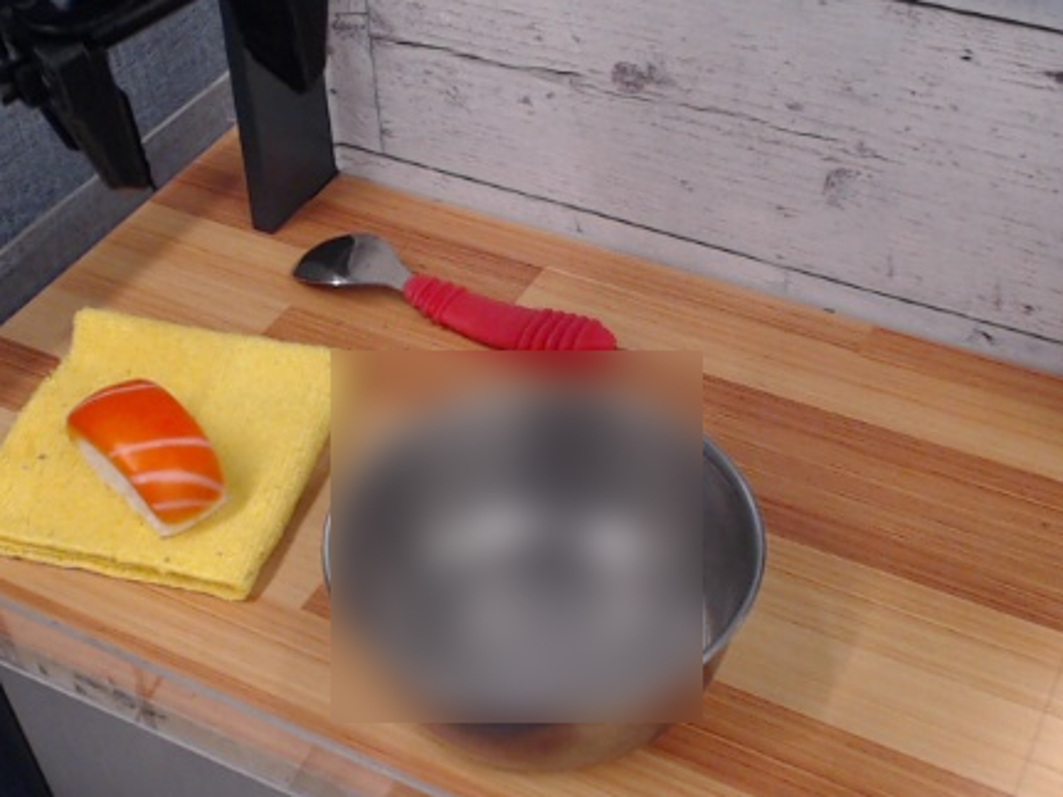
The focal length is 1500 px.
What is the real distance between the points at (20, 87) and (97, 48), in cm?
2.1
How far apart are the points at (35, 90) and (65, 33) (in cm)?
1.7
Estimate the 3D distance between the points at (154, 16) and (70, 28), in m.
0.02
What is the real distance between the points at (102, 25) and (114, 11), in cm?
0.5
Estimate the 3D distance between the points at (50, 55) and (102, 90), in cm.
1.6
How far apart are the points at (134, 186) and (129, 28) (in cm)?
4.0
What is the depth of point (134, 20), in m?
0.36
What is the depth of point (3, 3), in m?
0.33
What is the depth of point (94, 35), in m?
0.36
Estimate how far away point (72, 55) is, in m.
0.34
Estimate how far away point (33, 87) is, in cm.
35.3
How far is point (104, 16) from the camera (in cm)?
35.4
